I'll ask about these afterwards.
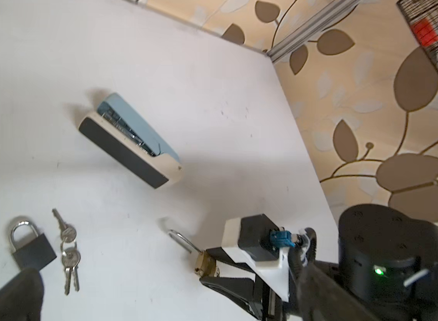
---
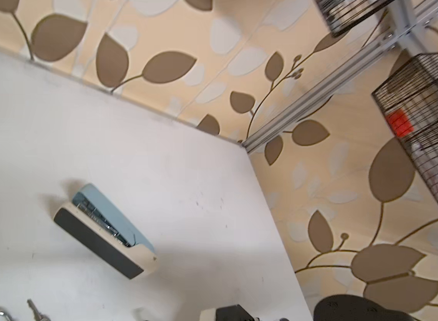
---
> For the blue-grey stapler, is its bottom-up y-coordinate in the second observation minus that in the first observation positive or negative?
negative
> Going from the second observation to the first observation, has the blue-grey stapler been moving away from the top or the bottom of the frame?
the bottom
